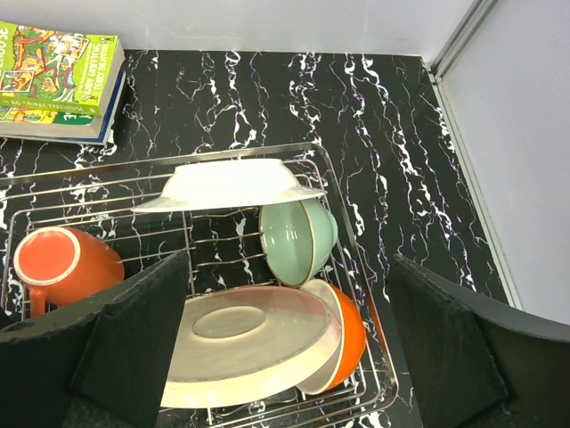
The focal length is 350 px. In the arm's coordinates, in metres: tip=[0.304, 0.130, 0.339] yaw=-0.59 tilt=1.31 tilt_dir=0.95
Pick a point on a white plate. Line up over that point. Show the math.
White plate: at (250, 342)
Spot straight below the gripper: (266, 324)
Error right in the picture ≈ -0.014 m
Error up in the picture ≈ -0.018 m
Picture right, in the arm's axes = (cos(yaw), sin(yaw)) = (cos(-0.59), sin(-0.59)) = (0.831, -0.556)
Picture up, in the arm's axes = (-sin(yaw), cos(yaw)) = (0.556, 0.831)
Move = error right × picture right + error up × picture up = -0.014 × (0.831, -0.556) + (-0.018) × (0.556, 0.831) = (-0.022, -0.007) m
New position = tip + move = (0.304, 0.130) + (-0.022, -0.007) = (0.282, 0.123) m
Distance to move = √((-0.022)² + (-0.007)²) = 0.023 m
Lined up already (within 0.02 m)? 0.023 ≥ 0.02, so no
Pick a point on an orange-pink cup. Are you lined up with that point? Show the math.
Orange-pink cup: at (64, 265)
Spot straight below the gripper: (266, 324)
Error right in the picture ≈ -0.191 m
Error up in the picture ≈ 0.053 m
Picture right, in the arm's axes = (cos(yaw), sin(yaw)) = (cos(-0.59), sin(-0.59)) = (0.831, -0.556)
Picture up, in the arm's axes = (-sin(yaw), cos(yaw)) = (0.556, 0.831)
Move = error right × picture right + error up × picture up = -0.191 × (0.831, -0.556) + 0.053 × (0.556, 0.831) = (-0.129, 0.150) m
New position = tip + move = (0.304, 0.130) + (-0.129, 0.150) = (0.175, 0.280) m
Distance to move = √((-0.129)² + 0.150²) = 0.198 m
Lined up (within 0.02 m)? 0.198 ≥ 0.02, so no
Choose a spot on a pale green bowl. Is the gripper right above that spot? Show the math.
Pale green bowl: at (299, 231)
Spot straight below the gripper: (266, 324)
Error right in the picture ≈ 0.042 m
Error up in the picture ≈ 0.122 m
Picture right, in the arm's axes = (cos(yaw), sin(yaw)) = (cos(-0.59), sin(-0.59)) = (0.831, -0.556)
Picture up, in the arm's axes = (-sin(yaw), cos(yaw)) = (0.556, 0.831)
Move = error right × picture right + error up × picture up = 0.042 × (0.831, -0.556) + 0.122 × (0.556, 0.831) = (0.103, 0.078) m
New position = tip + move = (0.304, 0.130) + (0.103, 0.078) = (0.407, 0.208) m
Distance to move = √(0.103² + 0.078²) = 0.129 m
Lined up (within 0.02 m)? 0.129 ≥ 0.02, so no
